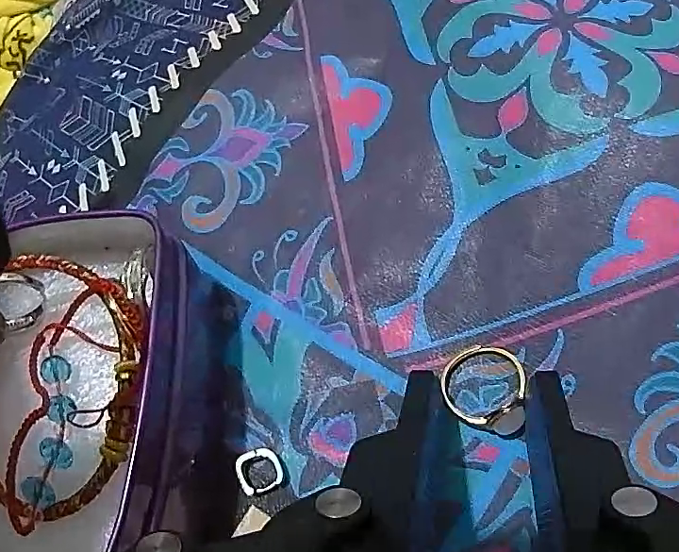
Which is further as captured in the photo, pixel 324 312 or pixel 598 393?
pixel 324 312

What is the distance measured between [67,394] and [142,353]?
0.076ft

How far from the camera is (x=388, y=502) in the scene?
8.2cm

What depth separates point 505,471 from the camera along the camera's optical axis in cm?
11.4

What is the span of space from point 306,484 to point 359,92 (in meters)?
0.104

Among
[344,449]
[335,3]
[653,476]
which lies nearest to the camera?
[653,476]

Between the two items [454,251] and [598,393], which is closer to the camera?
[598,393]

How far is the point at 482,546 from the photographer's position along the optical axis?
107mm

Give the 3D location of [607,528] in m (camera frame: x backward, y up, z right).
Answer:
(-0.071, -0.037, 0.036)

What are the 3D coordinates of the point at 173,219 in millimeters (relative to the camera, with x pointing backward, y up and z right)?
(-162, 15, -48)

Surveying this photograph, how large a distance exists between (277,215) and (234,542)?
9.3cm

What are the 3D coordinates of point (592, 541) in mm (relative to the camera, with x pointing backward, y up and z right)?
(-70, -38, 33)

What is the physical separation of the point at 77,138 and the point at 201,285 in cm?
9.6

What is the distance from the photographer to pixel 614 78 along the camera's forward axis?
12.7cm

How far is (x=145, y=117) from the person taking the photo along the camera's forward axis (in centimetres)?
18.2

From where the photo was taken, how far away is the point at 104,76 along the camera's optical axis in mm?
201

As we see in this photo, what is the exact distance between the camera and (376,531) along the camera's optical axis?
7.7cm

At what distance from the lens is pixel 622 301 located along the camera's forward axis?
0.117m

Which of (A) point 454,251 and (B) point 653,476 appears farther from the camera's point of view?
(A) point 454,251

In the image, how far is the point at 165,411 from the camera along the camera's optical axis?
0.114 metres

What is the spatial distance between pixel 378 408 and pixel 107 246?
7.1 cm

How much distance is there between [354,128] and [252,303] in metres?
0.054

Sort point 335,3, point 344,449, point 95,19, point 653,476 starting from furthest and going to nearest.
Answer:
point 95,19
point 335,3
point 344,449
point 653,476
